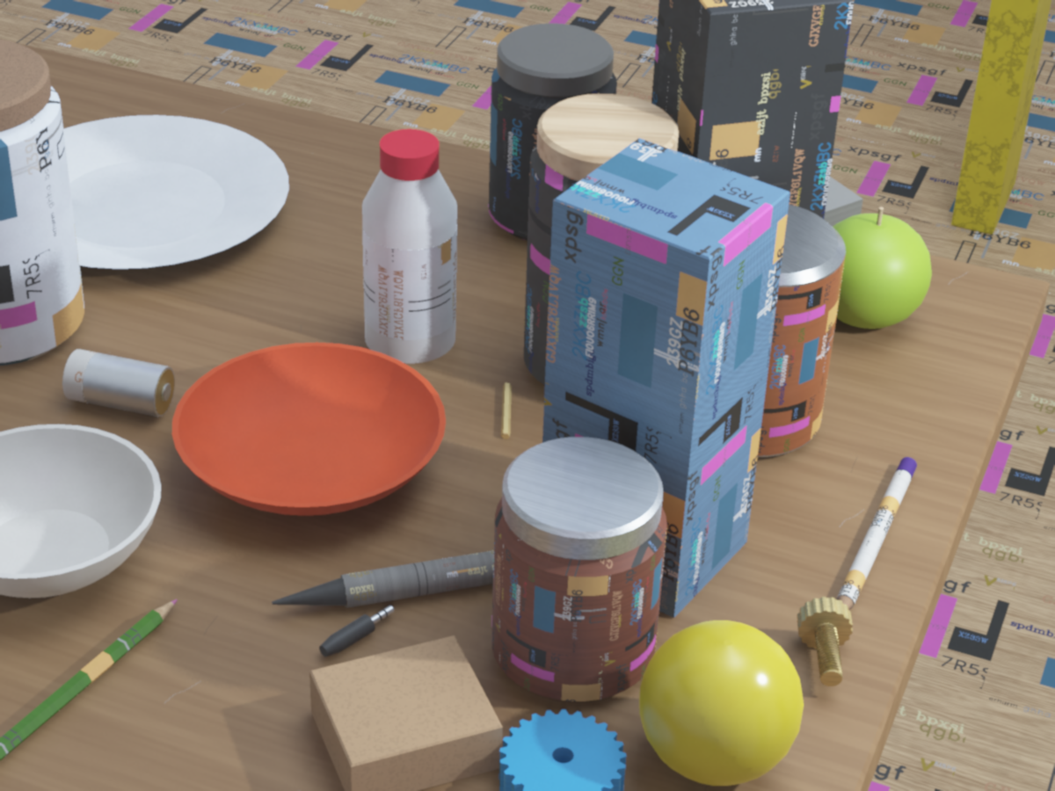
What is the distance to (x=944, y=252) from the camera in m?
2.96

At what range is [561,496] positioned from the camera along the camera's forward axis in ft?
2.74

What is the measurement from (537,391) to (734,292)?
9.27 inches

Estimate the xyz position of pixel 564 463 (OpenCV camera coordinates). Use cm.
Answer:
(1.6, 2.9, 85.2)

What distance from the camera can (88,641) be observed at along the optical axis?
0.90 meters

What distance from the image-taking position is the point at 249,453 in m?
1.00

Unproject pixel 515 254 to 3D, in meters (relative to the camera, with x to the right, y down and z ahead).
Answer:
(-0.007, -0.081, 1.162)

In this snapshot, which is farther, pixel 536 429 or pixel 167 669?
pixel 536 429

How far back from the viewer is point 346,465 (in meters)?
0.99

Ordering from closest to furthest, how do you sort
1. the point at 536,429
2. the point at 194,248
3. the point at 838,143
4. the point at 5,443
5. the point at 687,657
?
the point at 687,657, the point at 5,443, the point at 536,429, the point at 194,248, the point at 838,143

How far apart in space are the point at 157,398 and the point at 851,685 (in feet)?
1.22

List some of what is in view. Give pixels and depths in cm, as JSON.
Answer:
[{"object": "box", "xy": [405, 718], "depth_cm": 82.9}, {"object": "pen", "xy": [876, 533], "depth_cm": 95.9}]

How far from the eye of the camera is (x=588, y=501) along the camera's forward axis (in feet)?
2.73

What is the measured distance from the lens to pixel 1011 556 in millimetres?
2417

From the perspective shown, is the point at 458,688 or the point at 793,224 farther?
the point at 793,224

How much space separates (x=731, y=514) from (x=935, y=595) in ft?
0.36

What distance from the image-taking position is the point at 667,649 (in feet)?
2.69

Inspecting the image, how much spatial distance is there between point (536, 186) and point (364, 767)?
1.043 feet
